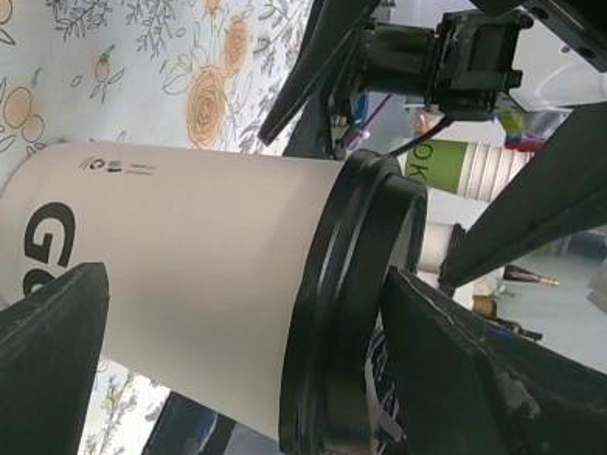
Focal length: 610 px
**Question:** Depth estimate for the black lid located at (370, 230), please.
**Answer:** Roughly 14.2 cm.

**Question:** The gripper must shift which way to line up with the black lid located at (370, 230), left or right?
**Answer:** It's right for the black lid located at (370, 230).

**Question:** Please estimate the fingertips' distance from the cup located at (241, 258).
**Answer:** Close to 0.7 cm.

